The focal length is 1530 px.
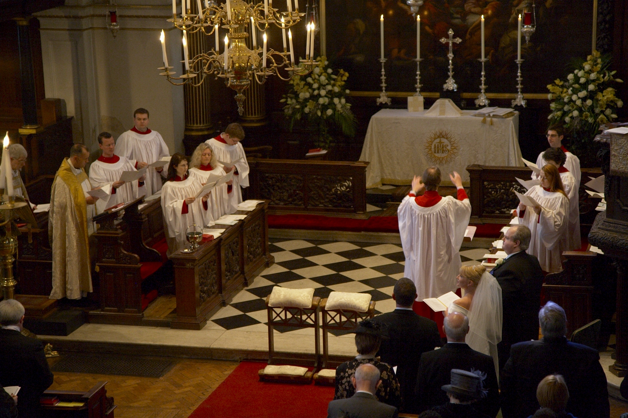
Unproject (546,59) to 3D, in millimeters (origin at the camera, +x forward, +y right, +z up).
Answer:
(25245, 3833, 2464)

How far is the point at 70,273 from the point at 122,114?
8773 millimetres

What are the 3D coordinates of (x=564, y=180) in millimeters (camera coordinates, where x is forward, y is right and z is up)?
(16337, 2674, 303)

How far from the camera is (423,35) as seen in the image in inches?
1034

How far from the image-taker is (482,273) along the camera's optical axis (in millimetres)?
10963

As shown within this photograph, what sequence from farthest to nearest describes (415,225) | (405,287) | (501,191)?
(501,191) → (415,225) → (405,287)

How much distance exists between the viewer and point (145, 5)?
923 inches

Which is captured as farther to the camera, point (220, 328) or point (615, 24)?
point (615, 24)

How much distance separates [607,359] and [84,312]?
5.53 meters

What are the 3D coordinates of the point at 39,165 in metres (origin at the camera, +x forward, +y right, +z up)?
(21.90, -3.93, 0.62)

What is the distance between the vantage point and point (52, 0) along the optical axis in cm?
2129

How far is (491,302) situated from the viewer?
1098 centimetres

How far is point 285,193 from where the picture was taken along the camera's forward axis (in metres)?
22.3

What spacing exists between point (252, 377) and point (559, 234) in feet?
12.1

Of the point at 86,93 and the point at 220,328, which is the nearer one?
the point at 220,328

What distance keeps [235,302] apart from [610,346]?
4.60 meters

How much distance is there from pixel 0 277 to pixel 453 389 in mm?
6262

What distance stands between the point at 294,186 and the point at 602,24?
528 cm

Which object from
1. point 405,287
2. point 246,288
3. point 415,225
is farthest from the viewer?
point 246,288

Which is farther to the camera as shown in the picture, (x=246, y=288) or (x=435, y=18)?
(x=435, y=18)

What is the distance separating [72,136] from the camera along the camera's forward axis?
23.8 m

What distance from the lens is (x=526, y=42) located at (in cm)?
2519

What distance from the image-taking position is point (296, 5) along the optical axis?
14.7m
